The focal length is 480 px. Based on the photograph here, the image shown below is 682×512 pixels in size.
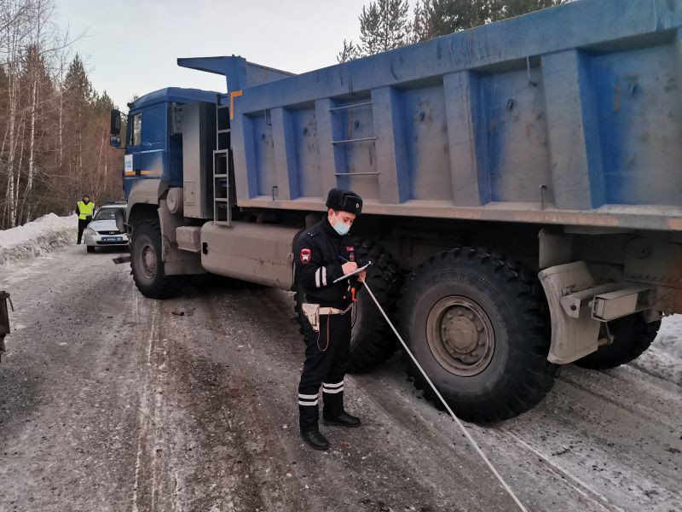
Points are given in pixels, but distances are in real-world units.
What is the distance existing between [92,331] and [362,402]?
3752mm

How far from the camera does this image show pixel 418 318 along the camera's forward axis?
380 centimetres

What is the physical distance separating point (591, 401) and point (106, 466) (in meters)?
3.64

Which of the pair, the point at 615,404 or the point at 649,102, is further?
the point at 615,404

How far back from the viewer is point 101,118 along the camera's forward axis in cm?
4672

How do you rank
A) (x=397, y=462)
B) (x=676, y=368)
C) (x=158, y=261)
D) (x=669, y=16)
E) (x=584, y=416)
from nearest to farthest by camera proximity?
(x=669, y=16) → (x=397, y=462) → (x=584, y=416) → (x=676, y=368) → (x=158, y=261)

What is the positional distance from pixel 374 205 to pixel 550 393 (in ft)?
7.19

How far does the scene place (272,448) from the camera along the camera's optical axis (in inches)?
126

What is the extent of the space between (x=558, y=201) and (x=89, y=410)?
375cm

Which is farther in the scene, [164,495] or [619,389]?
[619,389]

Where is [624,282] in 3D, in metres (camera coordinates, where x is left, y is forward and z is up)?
(-1.91, 3.22, -0.18)

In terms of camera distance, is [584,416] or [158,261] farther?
[158,261]

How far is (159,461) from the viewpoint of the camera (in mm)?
3039

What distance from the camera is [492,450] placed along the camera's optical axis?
3180mm

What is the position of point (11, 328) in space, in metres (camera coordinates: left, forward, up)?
(4.03, 5.85, -0.89)

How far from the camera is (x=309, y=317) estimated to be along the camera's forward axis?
3258 mm

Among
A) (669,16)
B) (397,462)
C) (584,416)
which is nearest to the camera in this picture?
(669,16)

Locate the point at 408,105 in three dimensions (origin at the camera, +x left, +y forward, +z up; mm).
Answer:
(-535, 3771, 1188)

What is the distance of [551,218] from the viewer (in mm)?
2982

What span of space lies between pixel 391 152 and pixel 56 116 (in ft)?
75.2

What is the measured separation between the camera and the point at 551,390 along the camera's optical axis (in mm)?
4125

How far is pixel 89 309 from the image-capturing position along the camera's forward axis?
22.7 ft

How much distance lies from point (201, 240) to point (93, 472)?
13.3 feet
